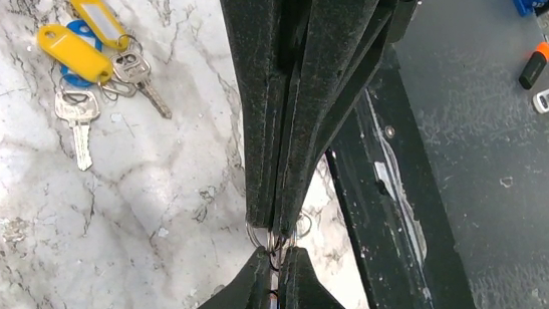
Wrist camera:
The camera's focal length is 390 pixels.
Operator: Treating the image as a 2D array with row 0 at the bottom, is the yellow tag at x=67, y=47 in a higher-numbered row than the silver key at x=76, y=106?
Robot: yes
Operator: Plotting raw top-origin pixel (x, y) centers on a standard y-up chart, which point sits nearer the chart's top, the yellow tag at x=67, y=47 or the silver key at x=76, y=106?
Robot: the silver key
